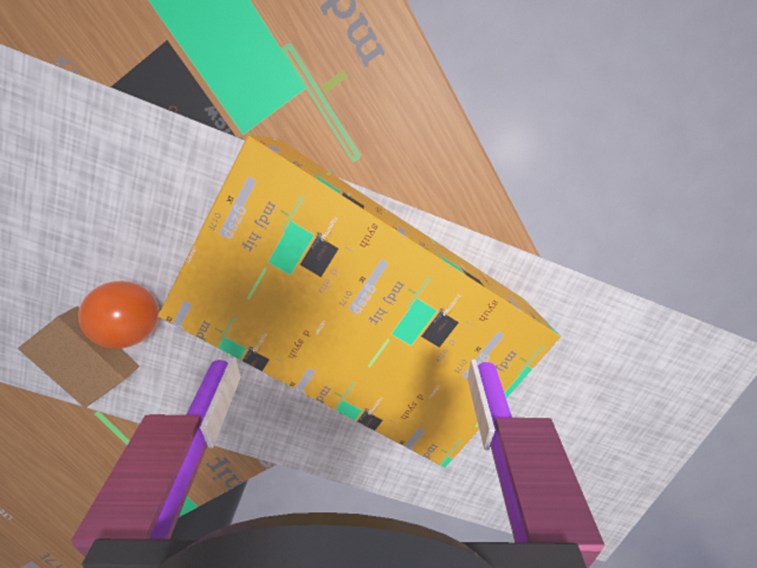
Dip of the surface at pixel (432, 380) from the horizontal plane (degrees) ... 0 degrees
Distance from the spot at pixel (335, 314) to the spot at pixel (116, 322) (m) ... 0.13 meters
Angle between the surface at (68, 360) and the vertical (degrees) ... 90 degrees
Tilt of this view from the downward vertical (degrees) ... 19 degrees
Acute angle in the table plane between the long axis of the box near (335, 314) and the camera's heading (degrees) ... 57 degrees
